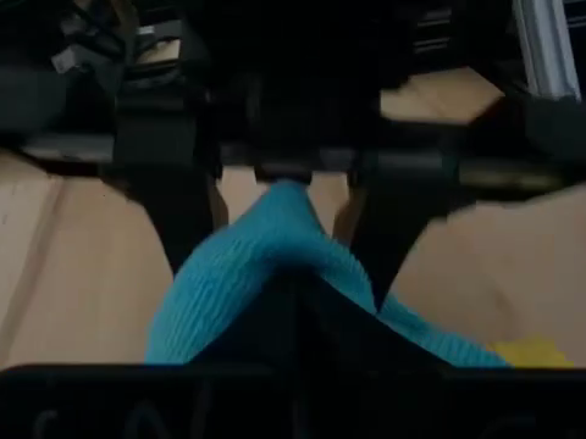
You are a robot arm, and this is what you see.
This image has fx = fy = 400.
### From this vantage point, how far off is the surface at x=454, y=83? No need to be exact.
34 cm.

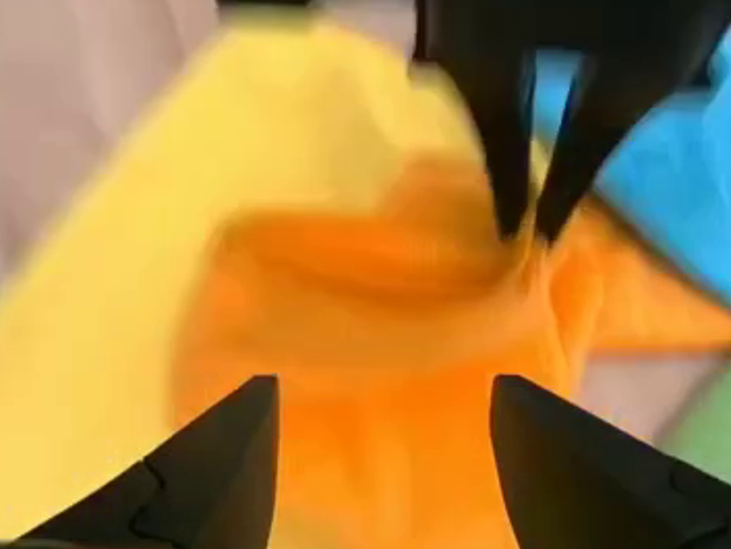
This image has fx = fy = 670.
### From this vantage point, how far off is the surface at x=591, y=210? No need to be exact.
33 cm.

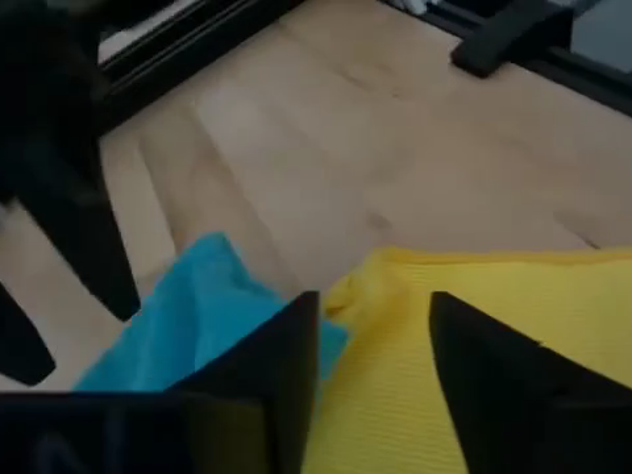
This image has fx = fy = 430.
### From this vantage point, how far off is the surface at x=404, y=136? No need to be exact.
21 cm.

